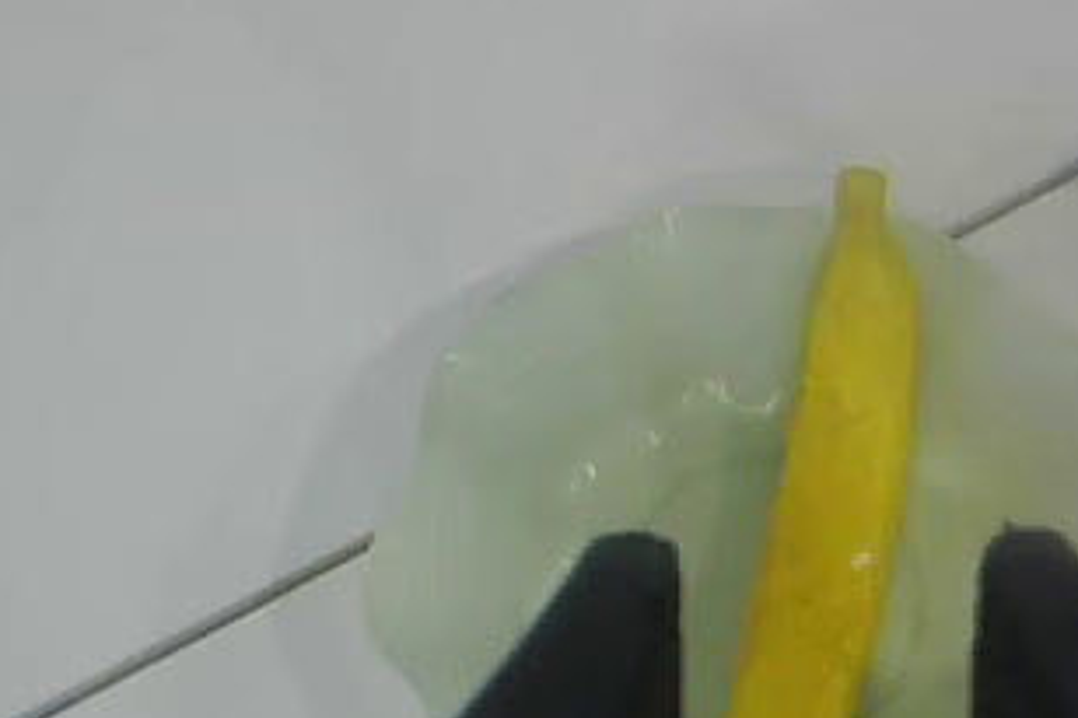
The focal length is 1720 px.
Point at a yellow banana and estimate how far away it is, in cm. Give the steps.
Pixel: (838, 516)
Opposite edges: (772, 531), (895, 556)
Span in the image = √((895 - 772)² + (556 - 531)²) = 126 px
Actual span ≈ 3.7 cm
Distance from the camera = focal length × actual span / span in the image = 1720 × 3.7 / 126 = 50.5 cm
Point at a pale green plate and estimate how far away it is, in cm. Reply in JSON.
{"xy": [610, 401], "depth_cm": 53.4}
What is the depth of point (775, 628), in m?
0.48
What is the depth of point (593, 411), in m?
0.53
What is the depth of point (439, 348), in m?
0.57
